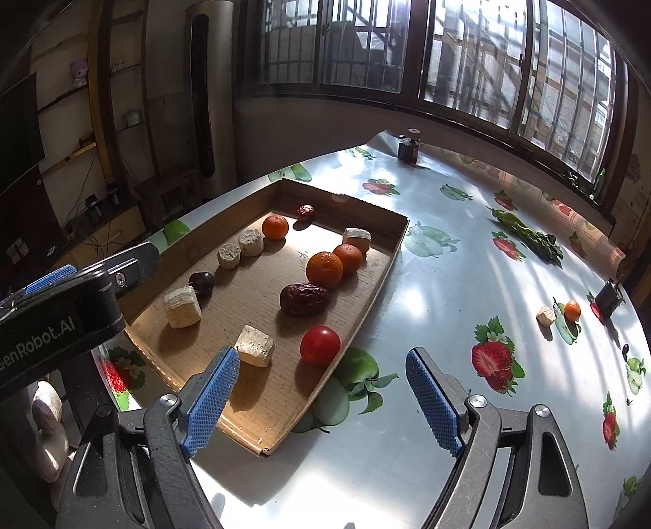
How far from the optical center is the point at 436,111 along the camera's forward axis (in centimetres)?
104.3

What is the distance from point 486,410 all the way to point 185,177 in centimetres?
161.4

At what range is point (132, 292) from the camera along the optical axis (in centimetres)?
20.0

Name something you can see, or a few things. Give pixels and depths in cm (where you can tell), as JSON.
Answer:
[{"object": "pale cube", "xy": [545, 315]}, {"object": "small orange fruit", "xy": [572, 310]}, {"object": "glossy fruit-printed cloth", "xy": [447, 293], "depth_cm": 26.0}, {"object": "shallow brown cardboard tray", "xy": [391, 260]}, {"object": "round red tomato", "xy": [320, 344], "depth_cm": 17.9}, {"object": "wrinkled dark red date", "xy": [304, 299], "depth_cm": 21.2}]

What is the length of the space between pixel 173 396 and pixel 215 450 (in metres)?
0.11

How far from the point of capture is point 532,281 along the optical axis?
288 mm

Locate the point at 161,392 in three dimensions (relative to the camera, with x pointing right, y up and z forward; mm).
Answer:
(-131, -91, 159)

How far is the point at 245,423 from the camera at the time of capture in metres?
0.15

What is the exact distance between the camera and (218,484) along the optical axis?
118 millimetres

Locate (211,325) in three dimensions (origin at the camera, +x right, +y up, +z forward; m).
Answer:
(-0.100, -0.041, 0.210)

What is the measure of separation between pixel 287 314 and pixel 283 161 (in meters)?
1.74

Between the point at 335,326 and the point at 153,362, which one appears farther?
the point at 335,326

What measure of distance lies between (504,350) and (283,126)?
5.872 ft

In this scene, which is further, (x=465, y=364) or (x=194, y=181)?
(x=194, y=181)

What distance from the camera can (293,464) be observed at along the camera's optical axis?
13.7 centimetres

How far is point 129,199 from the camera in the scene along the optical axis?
4.066ft

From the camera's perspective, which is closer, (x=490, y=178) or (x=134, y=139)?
(x=490, y=178)

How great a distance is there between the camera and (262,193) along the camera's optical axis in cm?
33.5
